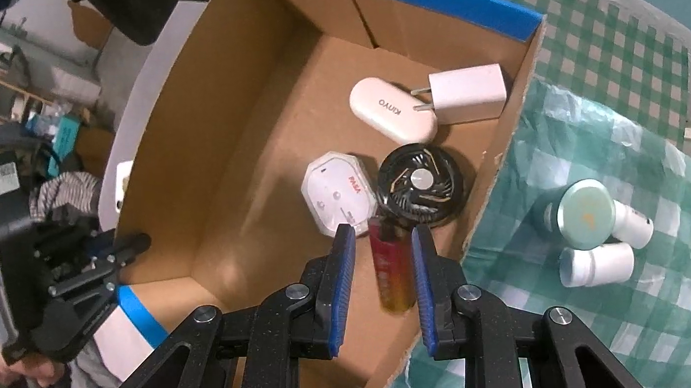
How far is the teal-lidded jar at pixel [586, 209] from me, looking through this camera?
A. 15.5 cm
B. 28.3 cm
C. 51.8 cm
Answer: A
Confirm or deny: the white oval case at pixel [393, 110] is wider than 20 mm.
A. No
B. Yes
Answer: B
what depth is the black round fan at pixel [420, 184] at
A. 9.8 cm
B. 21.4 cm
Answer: B
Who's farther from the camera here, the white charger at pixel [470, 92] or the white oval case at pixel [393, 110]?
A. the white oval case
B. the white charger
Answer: A
